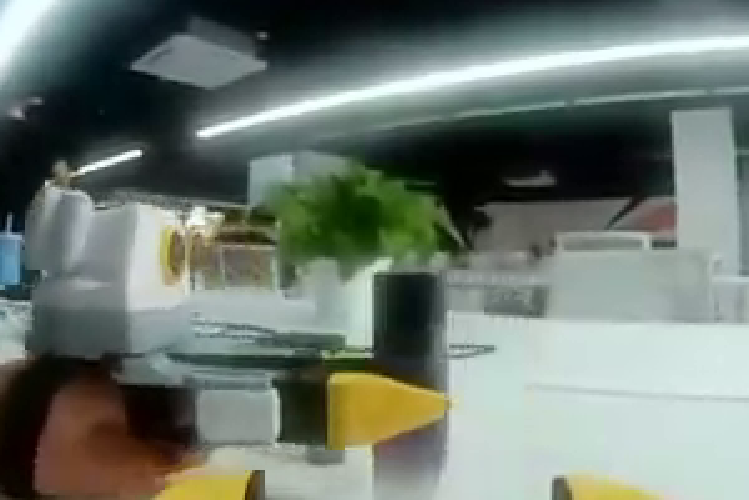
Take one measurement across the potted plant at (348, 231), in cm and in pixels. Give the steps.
Actual span: about 26.2 cm
Edges: (305, 289), (390, 178)
Span in pixels = sqrt((390 - 305)^2 + (289 - 178)^2) = 140 px
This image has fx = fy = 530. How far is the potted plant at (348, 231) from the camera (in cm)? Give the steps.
Depth = focal length * actual span / span in pixels = 530 * 26.2 / 140 = 99.2 cm
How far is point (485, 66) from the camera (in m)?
3.86
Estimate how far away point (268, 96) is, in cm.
453.5
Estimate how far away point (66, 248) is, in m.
0.18
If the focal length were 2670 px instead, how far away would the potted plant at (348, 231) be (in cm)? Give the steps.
Depth = focal length * actual span / span in pixels = 2670 * 26.2 / 140 = 499.7 cm
